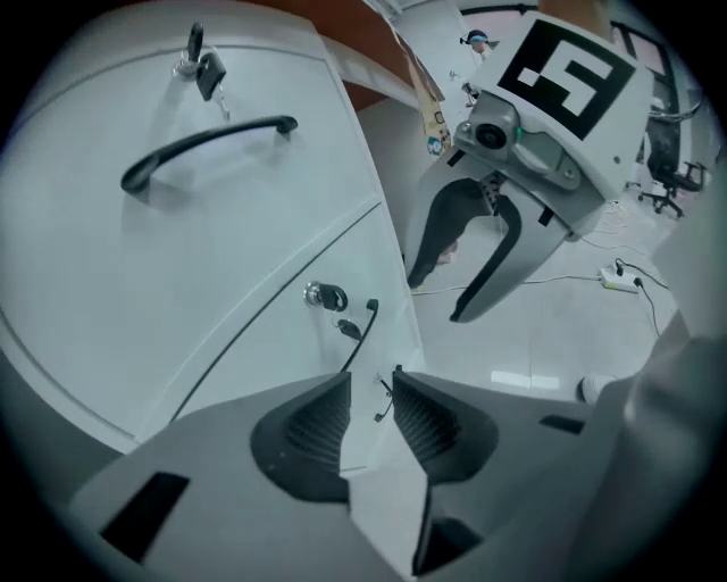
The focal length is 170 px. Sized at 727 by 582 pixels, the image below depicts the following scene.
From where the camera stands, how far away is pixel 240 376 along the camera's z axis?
0.086 meters

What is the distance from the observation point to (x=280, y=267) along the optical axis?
10.5 cm

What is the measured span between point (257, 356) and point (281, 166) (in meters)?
0.128

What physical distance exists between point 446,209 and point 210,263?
15.6 centimetres

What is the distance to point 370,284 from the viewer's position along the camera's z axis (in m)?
0.202

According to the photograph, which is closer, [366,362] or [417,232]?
[417,232]

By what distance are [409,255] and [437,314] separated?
52.8 centimetres

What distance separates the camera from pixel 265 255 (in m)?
0.097

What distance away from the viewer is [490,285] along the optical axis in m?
0.100

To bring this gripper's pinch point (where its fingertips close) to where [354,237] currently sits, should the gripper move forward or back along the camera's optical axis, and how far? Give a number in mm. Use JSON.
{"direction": "forward", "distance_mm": 58}

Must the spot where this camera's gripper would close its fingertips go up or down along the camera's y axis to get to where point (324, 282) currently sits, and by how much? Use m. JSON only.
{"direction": "up", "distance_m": 0.060}

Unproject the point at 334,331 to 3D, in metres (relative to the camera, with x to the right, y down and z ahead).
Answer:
(-0.028, 0.038, 0.155)

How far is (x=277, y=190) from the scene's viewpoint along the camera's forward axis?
9.7 cm

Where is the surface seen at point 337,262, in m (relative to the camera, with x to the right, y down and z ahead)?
(-0.025, -0.026, 0.151)

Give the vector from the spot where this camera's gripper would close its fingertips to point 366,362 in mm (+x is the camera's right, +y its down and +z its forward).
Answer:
(-7, 40, 105)

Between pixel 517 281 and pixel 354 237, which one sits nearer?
pixel 517 281

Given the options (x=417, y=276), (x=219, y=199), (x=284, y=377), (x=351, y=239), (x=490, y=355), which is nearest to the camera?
(x=219, y=199)

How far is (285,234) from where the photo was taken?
107mm

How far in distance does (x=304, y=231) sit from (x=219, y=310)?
0.078 metres

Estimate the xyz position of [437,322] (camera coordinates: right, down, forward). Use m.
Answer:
(0.257, 0.112, 0.576)

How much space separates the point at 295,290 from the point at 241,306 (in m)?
0.039

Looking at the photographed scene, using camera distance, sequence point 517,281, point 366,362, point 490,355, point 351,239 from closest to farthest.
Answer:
point 517,281 → point 351,239 → point 366,362 → point 490,355

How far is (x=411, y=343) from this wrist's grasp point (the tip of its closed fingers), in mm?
292

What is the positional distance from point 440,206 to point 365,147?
13.1 centimetres

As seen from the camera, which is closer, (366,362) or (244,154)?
(244,154)

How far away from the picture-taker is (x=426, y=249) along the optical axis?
0.130 meters

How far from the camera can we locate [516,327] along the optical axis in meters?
0.445
